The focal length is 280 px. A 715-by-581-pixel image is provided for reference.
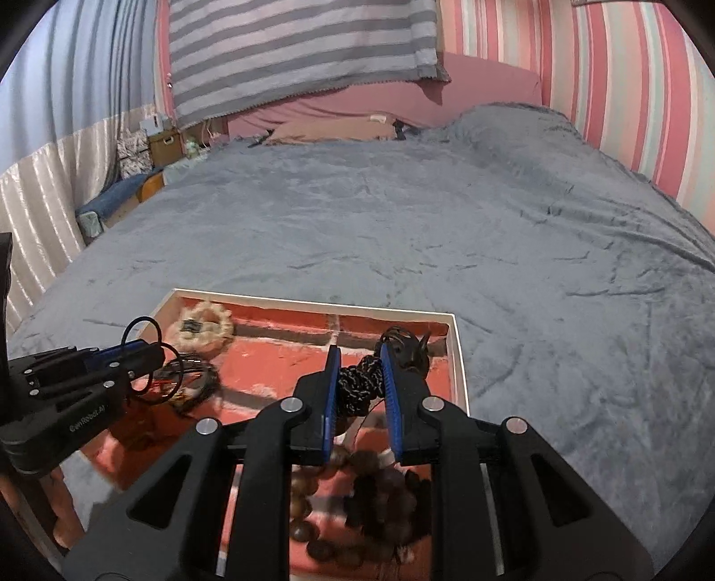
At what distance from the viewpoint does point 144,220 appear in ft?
1.926

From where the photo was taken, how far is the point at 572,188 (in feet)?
1.464

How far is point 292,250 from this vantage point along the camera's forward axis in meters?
0.418

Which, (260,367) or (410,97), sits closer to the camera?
(260,367)

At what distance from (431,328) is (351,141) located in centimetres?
109.2

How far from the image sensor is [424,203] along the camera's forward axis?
552mm

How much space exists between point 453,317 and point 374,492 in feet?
0.565

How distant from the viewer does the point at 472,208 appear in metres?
0.539

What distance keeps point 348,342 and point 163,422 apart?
8.17 inches

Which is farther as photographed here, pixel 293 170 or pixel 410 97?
pixel 410 97

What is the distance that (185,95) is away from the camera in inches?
49.27

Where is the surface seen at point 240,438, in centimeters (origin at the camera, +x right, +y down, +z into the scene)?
(-3.4, 4.5, 6.6)

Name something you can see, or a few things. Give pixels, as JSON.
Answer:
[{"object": "hanging bead strand", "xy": [357, 491]}]

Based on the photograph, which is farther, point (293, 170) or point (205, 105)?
point (205, 105)

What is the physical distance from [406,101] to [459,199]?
3.671 feet

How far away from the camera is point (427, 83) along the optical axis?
48.46 inches

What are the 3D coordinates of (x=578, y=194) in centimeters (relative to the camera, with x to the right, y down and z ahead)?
(47.2, -19.3, 42.9)

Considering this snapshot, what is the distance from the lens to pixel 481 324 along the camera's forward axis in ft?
0.948
